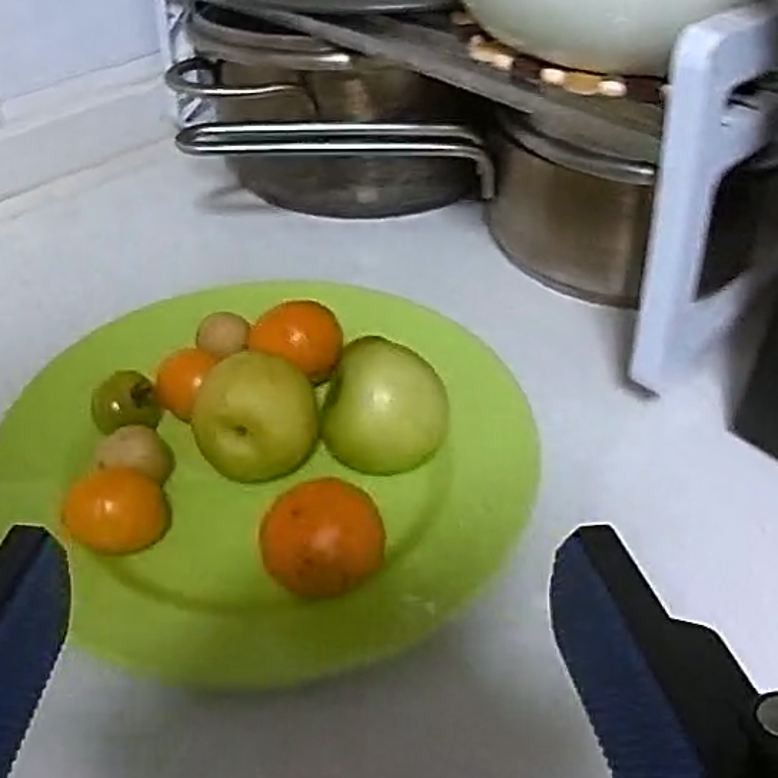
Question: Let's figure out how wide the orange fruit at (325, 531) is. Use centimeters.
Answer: Roughly 4 cm

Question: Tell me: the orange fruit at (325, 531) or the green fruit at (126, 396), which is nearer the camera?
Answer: The orange fruit

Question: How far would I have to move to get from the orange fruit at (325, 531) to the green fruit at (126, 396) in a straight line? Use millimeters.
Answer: Roughly 116 mm

